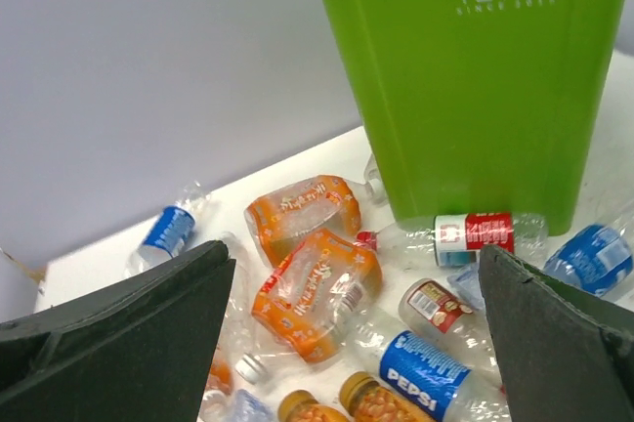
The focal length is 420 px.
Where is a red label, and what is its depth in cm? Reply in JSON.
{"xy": [434, 302], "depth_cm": 44.2}
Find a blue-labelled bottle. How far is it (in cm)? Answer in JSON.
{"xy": [163, 243], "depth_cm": 61.6}
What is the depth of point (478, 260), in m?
0.497
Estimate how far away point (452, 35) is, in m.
0.367
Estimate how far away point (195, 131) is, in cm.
69.6
